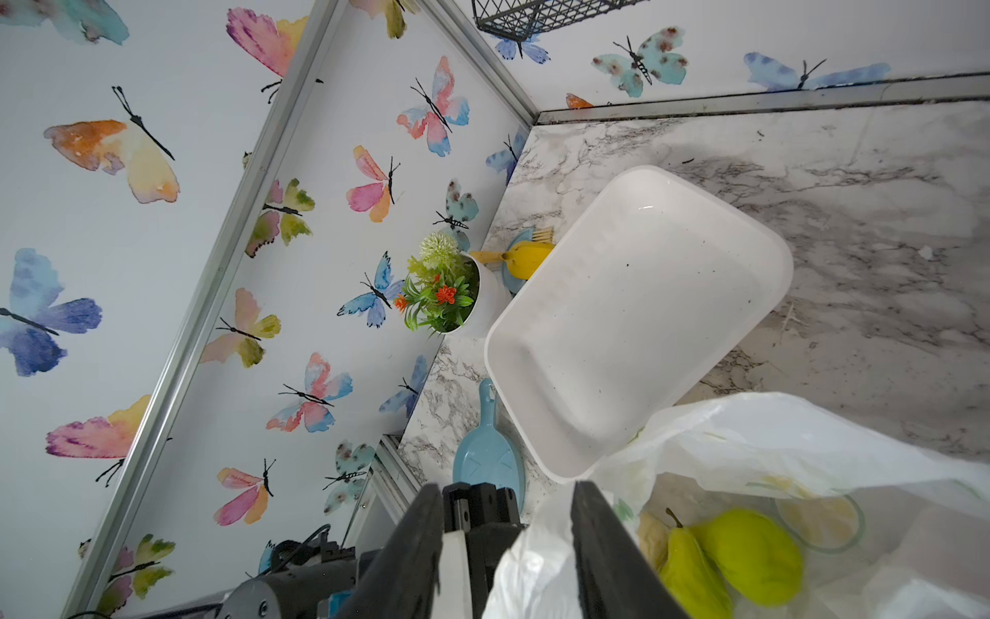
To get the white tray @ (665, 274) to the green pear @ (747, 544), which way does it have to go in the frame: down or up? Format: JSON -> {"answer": "down"}
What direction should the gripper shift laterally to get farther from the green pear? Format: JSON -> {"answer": "left"}
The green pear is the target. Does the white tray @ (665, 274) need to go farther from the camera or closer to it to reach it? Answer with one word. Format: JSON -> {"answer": "closer"}
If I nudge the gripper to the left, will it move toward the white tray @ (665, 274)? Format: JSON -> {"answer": false}
